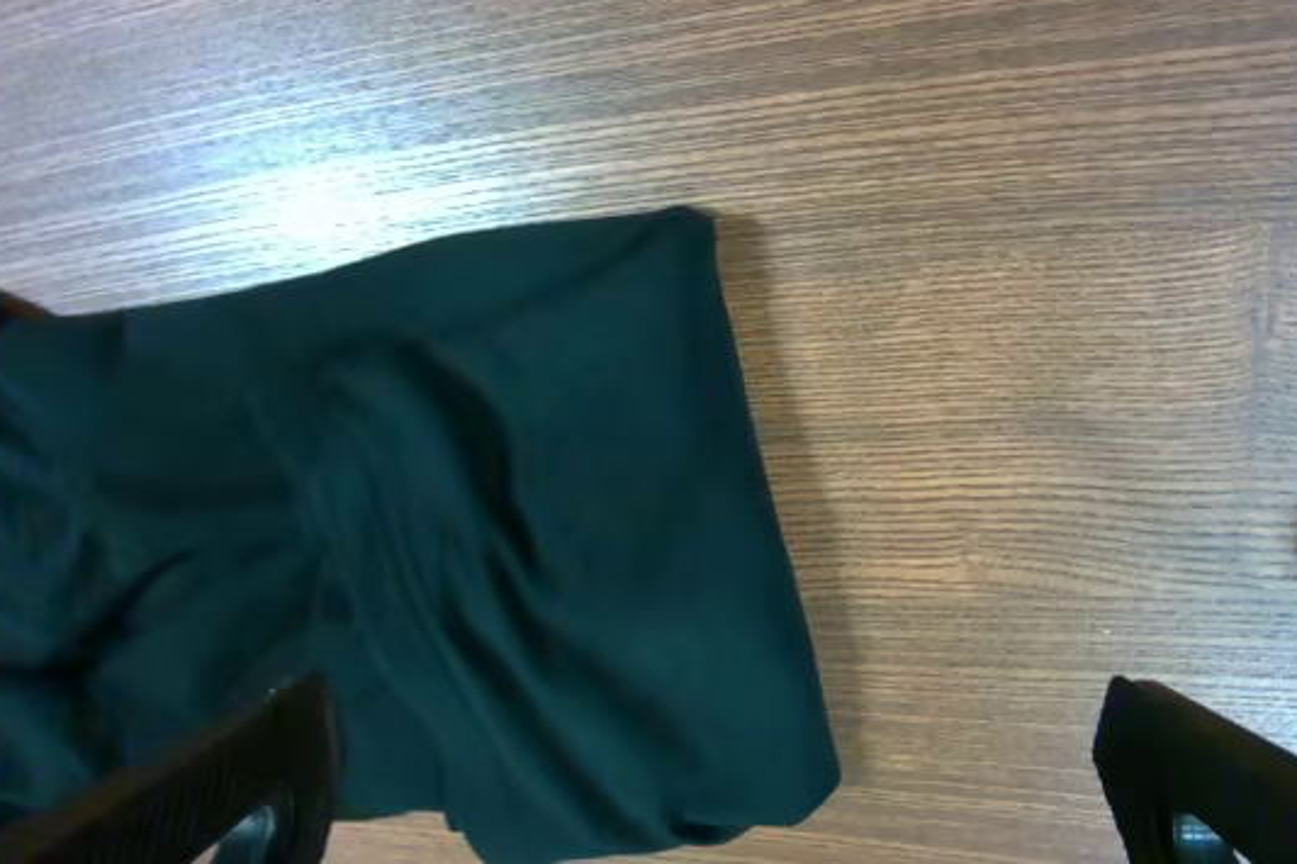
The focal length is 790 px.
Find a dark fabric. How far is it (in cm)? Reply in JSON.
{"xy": [385, 473], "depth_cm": 25.9}
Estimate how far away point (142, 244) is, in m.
0.274
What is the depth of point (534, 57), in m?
0.233
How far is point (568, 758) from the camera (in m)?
0.260
